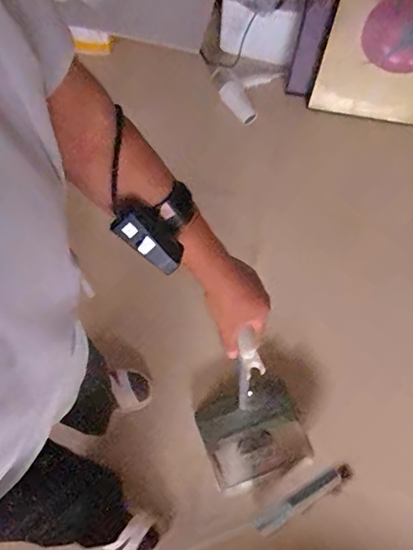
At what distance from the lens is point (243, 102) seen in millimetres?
1734

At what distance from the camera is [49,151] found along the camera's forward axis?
1.027 ft

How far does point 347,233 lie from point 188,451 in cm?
102.5

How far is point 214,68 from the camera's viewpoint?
68.18 inches

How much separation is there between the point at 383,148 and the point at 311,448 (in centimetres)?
104.7

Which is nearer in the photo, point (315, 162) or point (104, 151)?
point (104, 151)

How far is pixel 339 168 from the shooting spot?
1752 millimetres

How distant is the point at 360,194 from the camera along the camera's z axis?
5.731 feet

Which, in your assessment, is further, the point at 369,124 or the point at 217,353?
the point at 369,124

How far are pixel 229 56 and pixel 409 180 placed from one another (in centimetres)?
77.3

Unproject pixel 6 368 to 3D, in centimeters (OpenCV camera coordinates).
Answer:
(-12.3, 5.7, 28.9)

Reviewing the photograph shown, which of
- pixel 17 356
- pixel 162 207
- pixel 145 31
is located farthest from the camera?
pixel 145 31

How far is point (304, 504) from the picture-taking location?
1205 millimetres

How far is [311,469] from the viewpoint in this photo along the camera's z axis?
1215 millimetres

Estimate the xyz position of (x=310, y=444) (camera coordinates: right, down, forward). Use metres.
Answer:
(0.277, 0.450, 1.234)

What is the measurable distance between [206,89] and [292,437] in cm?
128.6

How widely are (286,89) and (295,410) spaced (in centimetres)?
111.9

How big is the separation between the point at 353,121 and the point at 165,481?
1.32 metres

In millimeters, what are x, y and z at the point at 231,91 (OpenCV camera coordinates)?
(91, -673, 1741)

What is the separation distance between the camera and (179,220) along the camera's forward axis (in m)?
0.48

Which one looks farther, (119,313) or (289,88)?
(289,88)

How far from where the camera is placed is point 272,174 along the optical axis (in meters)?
1.87

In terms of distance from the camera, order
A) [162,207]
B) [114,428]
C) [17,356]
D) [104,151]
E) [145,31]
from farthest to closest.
[145,31]
[114,428]
[162,207]
[104,151]
[17,356]
